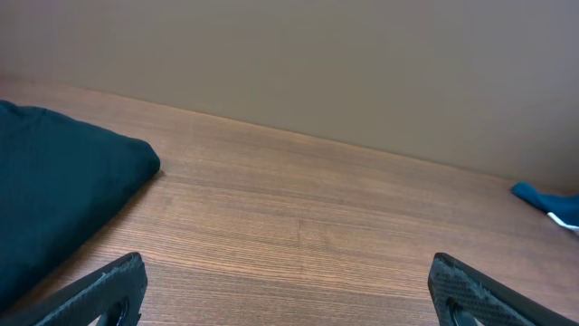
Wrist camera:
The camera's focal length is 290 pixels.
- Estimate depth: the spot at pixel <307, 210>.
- 408 mm
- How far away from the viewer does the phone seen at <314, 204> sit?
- Not in the image
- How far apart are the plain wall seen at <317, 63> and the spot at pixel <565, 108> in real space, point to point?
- 532 mm
